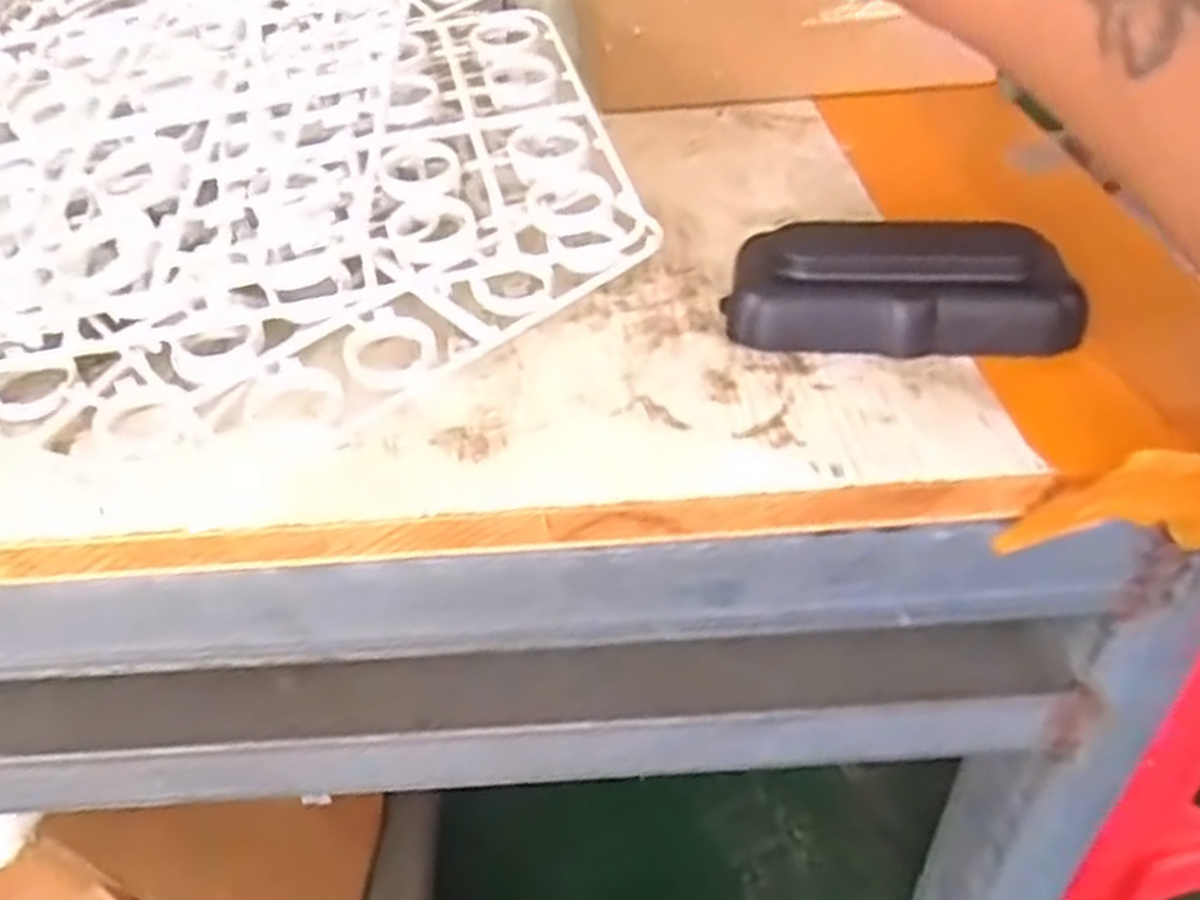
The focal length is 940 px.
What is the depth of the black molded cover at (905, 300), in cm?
29.6
